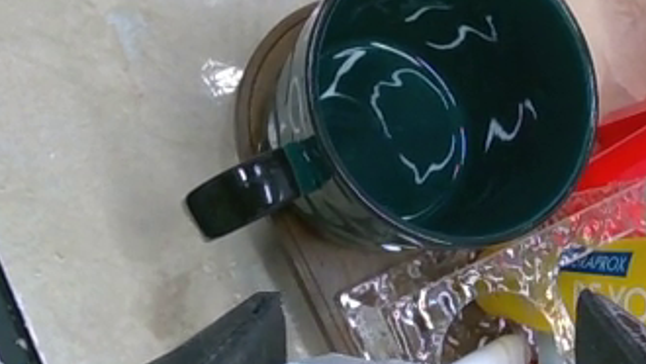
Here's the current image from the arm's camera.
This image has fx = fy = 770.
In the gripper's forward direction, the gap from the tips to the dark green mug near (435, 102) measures 135mm.
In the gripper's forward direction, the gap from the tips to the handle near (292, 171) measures 58mm.
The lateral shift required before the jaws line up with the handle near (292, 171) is 37mm left.
